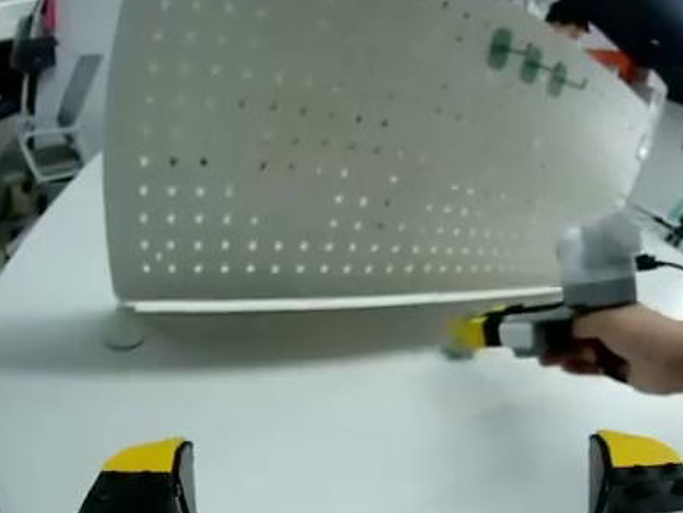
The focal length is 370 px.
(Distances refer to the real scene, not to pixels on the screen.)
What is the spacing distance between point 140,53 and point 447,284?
42.2 cm

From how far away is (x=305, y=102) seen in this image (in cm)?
29.2

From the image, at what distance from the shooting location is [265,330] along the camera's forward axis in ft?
1.18

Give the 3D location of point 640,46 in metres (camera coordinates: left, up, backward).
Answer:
(-3.287, 2.486, -2.700)

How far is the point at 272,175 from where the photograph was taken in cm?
31.8

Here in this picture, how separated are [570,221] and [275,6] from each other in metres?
0.50

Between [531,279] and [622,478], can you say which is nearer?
[622,478]

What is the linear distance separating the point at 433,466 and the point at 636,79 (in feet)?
17.00

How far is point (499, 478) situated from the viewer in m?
0.24

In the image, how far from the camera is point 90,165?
0.67 metres

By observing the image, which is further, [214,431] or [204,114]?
[204,114]

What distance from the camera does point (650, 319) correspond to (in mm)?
204

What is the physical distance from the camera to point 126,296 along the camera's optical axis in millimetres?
324

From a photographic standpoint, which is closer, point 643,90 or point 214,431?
point 214,431

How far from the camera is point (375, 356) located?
1.170ft

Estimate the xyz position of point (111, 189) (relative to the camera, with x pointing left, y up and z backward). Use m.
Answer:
(0.199, 0.057, -0.272)

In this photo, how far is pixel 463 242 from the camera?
43.4 centimetres

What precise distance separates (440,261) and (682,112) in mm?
5648

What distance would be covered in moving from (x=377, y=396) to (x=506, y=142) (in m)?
0.30

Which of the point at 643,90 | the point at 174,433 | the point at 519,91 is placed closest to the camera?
the point at 174,433

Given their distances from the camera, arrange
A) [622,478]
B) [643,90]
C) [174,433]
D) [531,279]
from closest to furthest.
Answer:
[622,478] → [174,433] → [531,279] → [643,90]

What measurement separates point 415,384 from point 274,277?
0.570 ft

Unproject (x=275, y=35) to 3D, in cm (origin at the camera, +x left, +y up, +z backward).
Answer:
(5.6, 17.3, -25.4)
